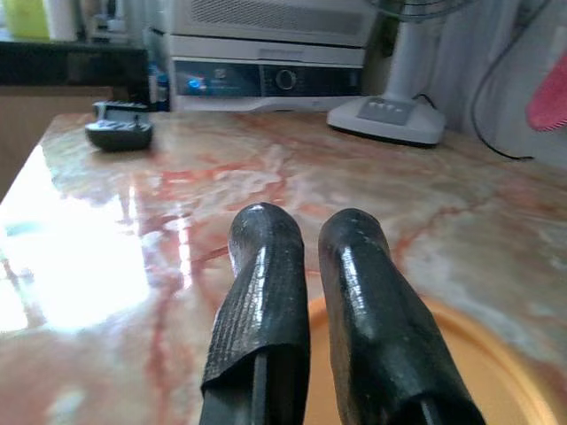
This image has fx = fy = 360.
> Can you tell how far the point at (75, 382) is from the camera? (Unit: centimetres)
Approximately 20.3 centimetres.
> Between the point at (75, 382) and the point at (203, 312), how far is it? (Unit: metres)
I get 0.086 metres.
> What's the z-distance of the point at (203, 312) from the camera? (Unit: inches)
About 10.2 inches from the camera.
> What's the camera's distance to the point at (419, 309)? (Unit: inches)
It's 2.7 inches away.
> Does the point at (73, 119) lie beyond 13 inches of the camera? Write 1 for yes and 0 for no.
1
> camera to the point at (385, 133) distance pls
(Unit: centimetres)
Around 68.0 centimetres.
